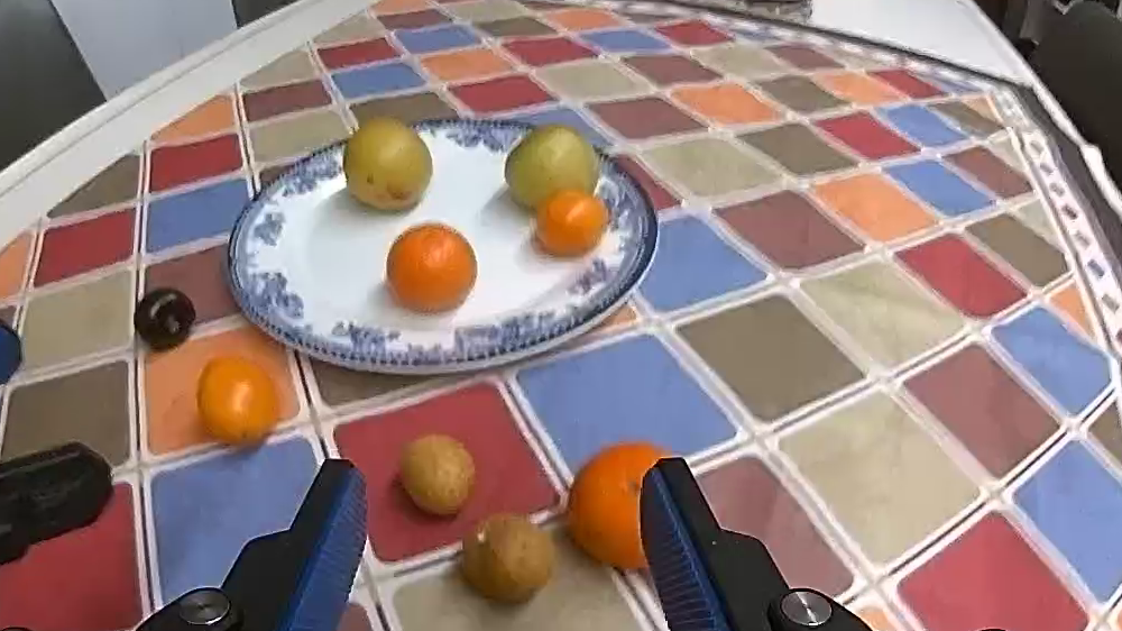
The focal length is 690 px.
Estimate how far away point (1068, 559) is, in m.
0.189
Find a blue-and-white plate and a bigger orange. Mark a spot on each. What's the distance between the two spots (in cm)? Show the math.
Blue-and-white plate: pixel (309, 253), depth ~ 34.4 cm
Bigger orange: pixel (607, 486), depth ~ 20.2 cm
Offset in the image plane ~ 15.2 cm
Depth offset = 34.4 - 20.2 = 14.2 cm
Straight-line distance = sqrt(offset in the image plane**2 + depth offset**2) = sqrt(15.2**2 + 14.2**2) = 20.8 cm
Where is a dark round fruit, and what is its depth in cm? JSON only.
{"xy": [165, 319], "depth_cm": 28.4}
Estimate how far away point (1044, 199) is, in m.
0.395
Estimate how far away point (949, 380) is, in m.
0.268
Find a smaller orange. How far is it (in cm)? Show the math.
Position in the image: (433, 268)
Opposite edges: (386, 267), (476, 267)
Apparent span = 476 - 386 = 90 px
True span ~ 3.9 cm
Distance = focal length * true span / apparent span = 690 * 3.9 / 90 = 29.9 cm
